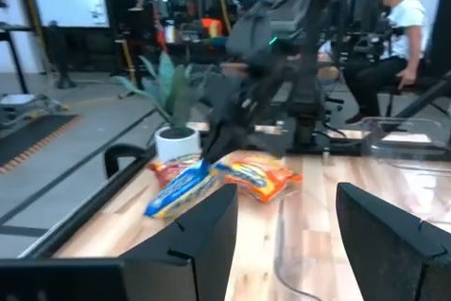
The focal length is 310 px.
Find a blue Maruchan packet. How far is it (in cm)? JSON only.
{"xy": [191, 185], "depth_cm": 54.5}
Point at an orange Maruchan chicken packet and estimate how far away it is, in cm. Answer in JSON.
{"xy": [253, 170], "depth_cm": 62.5}
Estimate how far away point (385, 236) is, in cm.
7.2
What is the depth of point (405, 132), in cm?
76.8
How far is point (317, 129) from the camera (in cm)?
82.7
